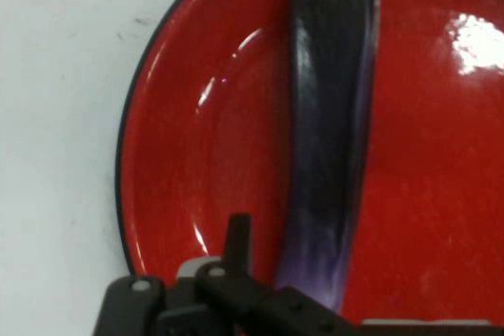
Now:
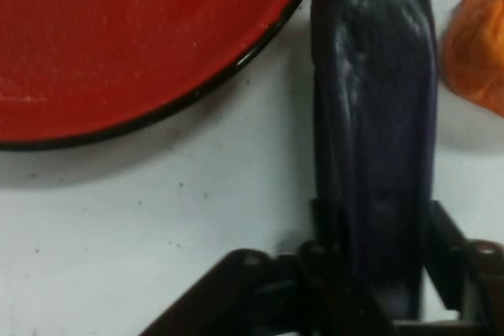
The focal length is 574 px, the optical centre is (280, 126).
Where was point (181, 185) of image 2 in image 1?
out of view
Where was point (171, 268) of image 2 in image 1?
out of view
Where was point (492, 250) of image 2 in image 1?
on the gripper
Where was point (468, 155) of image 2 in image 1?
out of view
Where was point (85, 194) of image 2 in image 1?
out of view
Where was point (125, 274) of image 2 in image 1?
out of view
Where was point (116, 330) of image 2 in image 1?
out of view
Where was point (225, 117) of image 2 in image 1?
out of view
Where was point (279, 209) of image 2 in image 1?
out of view
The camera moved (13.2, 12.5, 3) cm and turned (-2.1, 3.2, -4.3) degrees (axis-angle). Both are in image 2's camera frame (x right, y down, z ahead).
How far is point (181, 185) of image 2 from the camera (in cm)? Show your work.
Match in image 1: out of view, so can't triangulate
Estimated depth ≈ 23.4 cm
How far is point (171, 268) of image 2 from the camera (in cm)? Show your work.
Match in image 1: out of view, so can't triangulate
Estimated depth ≈ 23.3 cm
